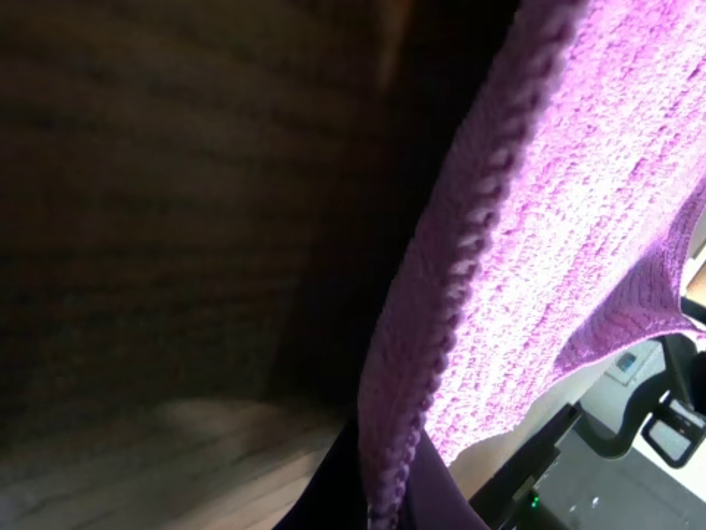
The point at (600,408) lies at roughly 2418 millimetres from the camera.
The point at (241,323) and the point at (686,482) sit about 2997 millimetres from each other.
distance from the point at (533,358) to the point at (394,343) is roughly 118 millimetres
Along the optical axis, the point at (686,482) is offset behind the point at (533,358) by 2116 millimetres.
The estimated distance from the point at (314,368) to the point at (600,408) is 2773 millimetres.
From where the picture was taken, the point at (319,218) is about 63 millimetres away.
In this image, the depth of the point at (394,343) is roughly 73 millimetres.
